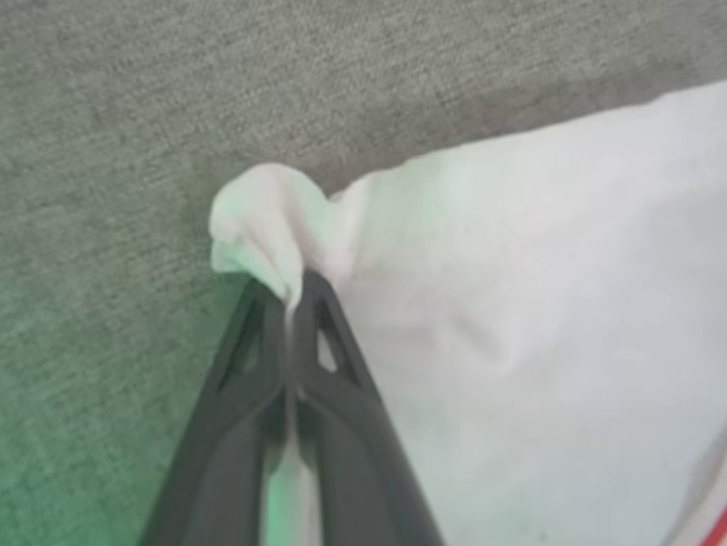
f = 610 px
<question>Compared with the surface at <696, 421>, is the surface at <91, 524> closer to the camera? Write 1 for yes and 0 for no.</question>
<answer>1</answer>
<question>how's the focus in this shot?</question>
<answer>soft, a bit blurry</answer>
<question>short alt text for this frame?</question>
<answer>Gripper pinching white fabric</answer>
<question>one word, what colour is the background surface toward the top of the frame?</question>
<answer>grey</answer>
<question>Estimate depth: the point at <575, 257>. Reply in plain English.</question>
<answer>The estimated depth of the point at <575, 257> from the camera is 10.9 centimetres.</answer>
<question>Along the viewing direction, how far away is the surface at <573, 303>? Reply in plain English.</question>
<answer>The camera depth at the surface at <573, 303> is 11.0 centimetres.</answer>
